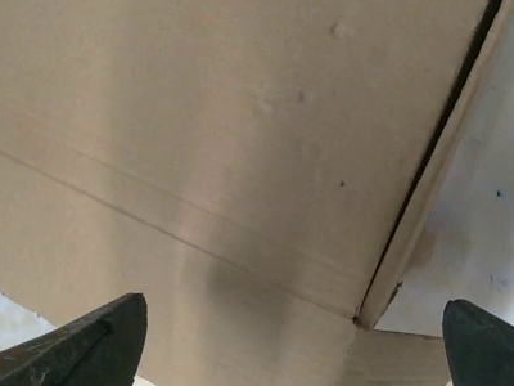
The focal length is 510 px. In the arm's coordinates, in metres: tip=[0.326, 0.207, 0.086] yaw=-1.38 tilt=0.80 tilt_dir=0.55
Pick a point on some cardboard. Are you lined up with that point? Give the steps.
Cardboard: pixel (189, 120)
Where the gripper would land if lowered vertically: (298, 307)
Gap right in the image ≈ -0.036 m
Gap up in the image ≈ 0.057 m
Image right, in the arm's axes = (cos(yaw), sin(yaw)) = (cos(-1.38), sin(-1.38)) = (0.190, -0.982)
Image up, in the arm's axes = (-sin(yaw), cos(yaw)) = (0.982, 0.190)
Move = gap right × image right + gap up × image up = -0.036 × (0.190, -0.982) + 0.057 × (0.982, 0.190) = (0.049, 0.046) m
Goal = tip + move = (0.326, 0.207) + (0.049, 0.046) = (0.375, 0.253) m
Distance to move = √(0.049² + 0.046²) = 0.067 m
Lined up (within 0.02 m)? 0.067 ≥ 0.02, so no
